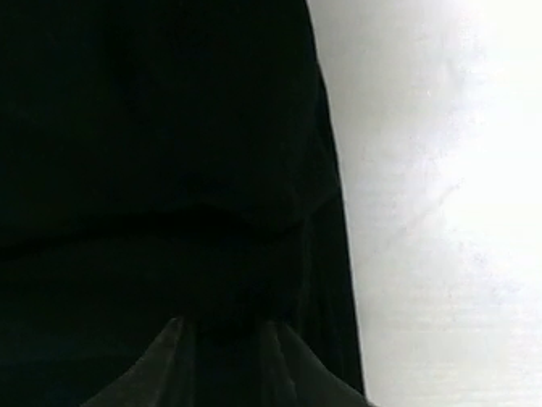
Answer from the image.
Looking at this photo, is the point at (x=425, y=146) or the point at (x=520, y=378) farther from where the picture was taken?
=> Looks like the point at (x=520, y=378).
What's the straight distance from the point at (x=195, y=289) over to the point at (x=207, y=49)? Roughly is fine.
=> That's roughly 0.06 m.
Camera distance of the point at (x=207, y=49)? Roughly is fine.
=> Roughly 0.14 m.
